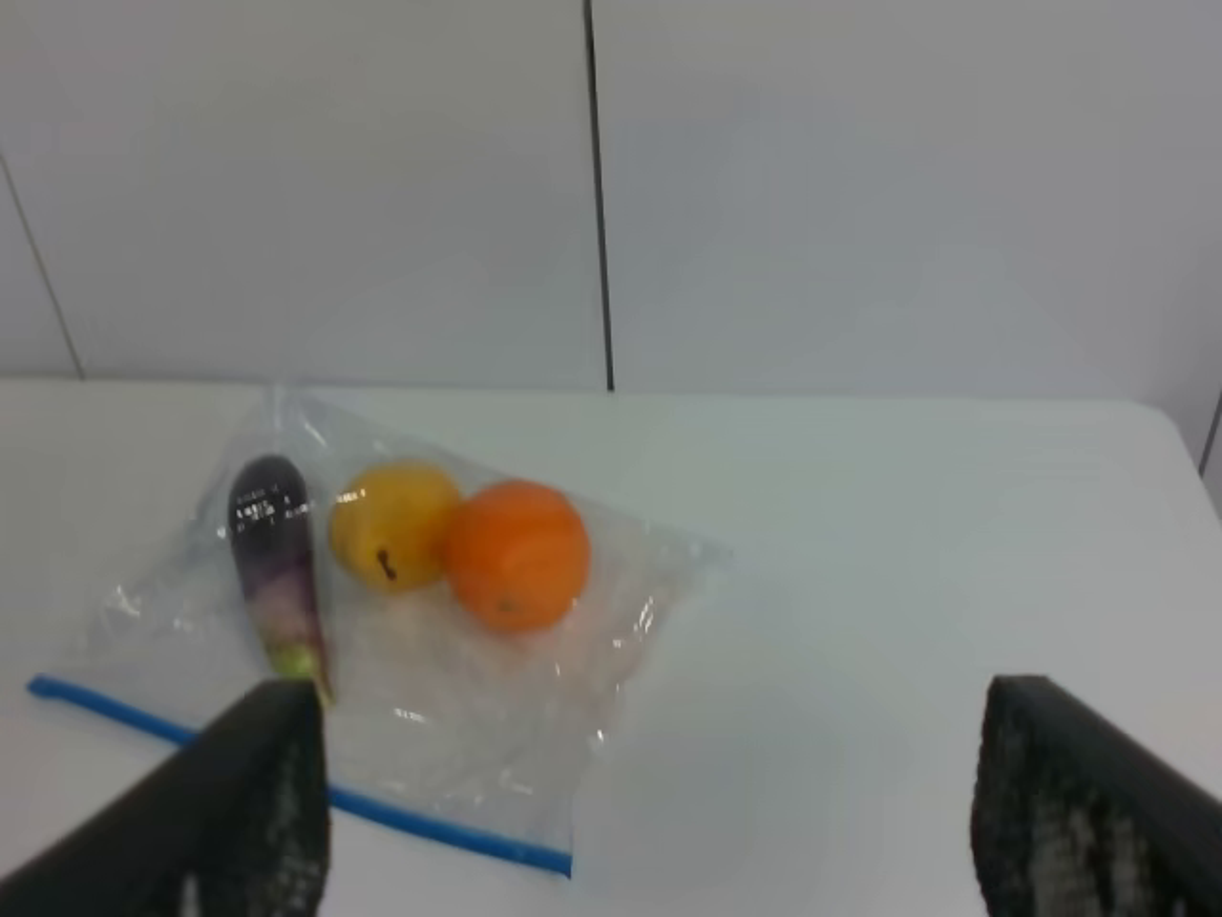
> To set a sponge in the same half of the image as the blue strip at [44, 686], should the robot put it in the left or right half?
left
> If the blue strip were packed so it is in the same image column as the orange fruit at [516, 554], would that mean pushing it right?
yes
